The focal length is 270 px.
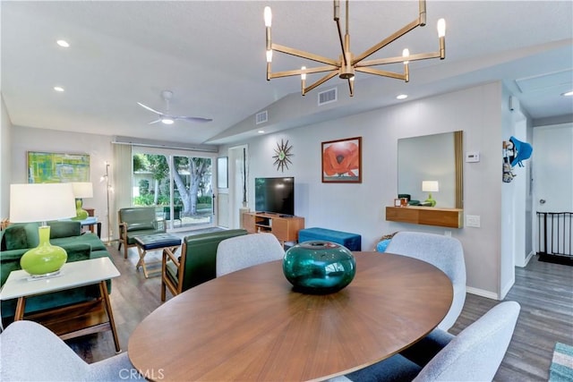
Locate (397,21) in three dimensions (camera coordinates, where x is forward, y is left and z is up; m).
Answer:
(2.29, -0.95, 1.45)

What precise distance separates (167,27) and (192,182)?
5.44 metres

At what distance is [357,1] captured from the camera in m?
2.09

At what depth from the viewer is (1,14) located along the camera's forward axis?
8.47ft

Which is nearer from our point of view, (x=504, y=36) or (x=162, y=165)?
(x=504, y=36)

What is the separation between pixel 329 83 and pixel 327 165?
143 centimetres

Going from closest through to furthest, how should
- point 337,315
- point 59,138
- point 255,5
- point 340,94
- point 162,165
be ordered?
1. point 337,315
2. point 255,5
3. point 340,94
4. point 59,138
5. point 162,165

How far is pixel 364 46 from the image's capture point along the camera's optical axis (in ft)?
8.96

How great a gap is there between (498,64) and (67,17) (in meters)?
4.20

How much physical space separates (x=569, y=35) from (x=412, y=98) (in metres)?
1.54

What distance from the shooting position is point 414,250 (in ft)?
6.62

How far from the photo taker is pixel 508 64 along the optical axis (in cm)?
258

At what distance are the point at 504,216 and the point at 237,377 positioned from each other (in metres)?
3.56

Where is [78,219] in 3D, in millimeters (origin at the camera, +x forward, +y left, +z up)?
(4793, 3714, -511)

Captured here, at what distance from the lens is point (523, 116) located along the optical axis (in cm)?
398

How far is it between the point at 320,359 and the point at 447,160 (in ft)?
11.0

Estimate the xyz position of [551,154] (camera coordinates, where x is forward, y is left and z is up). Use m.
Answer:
(4.48, -4.43, 0.61)

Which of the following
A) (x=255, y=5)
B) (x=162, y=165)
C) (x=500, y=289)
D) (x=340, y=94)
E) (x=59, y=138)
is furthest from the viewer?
(x=162, y=165)

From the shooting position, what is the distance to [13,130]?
540 cm

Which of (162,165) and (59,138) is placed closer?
(59,138)

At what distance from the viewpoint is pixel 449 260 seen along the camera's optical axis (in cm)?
179

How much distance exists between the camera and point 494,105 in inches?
118

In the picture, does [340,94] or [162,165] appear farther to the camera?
[162,165]
